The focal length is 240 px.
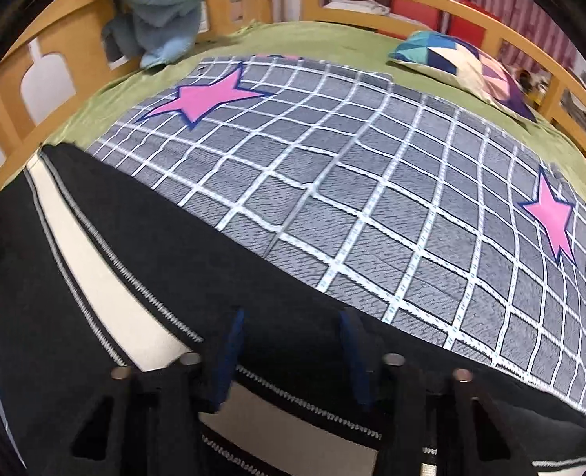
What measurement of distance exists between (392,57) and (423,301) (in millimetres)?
498

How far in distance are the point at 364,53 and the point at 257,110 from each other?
38.8 cm

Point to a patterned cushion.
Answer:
(464, 60)

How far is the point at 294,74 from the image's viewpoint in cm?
27.0

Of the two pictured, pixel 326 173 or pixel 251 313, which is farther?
pixel 326 173

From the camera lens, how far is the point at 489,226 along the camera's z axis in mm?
145

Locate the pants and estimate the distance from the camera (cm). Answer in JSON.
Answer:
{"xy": [139, 267], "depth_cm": 12.5}

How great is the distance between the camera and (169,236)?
137 mm

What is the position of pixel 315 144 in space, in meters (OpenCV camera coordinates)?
(0.019, -0.078, 0.193)

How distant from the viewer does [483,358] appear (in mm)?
96

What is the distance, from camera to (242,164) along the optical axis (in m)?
0.180

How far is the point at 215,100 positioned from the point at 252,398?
0.307 metres

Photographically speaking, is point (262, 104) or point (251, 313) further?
point (262, 104)

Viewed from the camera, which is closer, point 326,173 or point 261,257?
point 261,257

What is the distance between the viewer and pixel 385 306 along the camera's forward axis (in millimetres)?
118

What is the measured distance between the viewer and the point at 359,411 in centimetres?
8.6

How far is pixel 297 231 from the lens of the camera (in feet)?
0.473

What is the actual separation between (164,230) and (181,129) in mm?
144

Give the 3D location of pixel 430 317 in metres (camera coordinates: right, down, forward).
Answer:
(0.076, 0.043, 0.113)
